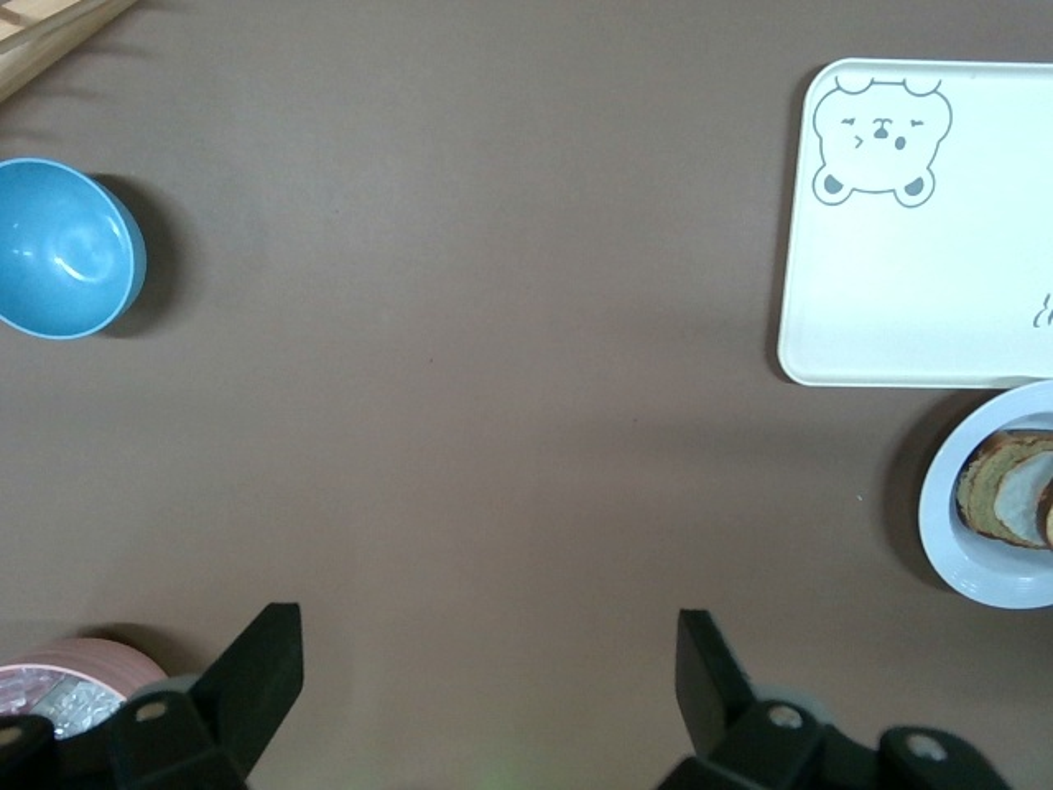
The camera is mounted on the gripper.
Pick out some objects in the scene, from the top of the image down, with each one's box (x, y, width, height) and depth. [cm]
1. white rectangular tray: [778, 59, 275, 329]; 54.8 cm
2. blue bowl: [0, 158, 146, 181]; 52.6 cm
3. white plate: [920, 382, 133, 227]; 58.9 cm
4. bread slice: [956, 430, 97, 118]; 56.6 cm
5. pink bowl: [0, 639, 166, 60]; 55.8 cm
6. clear plastic wrapper: [0, 668, 122, 71]; 57.0 cm

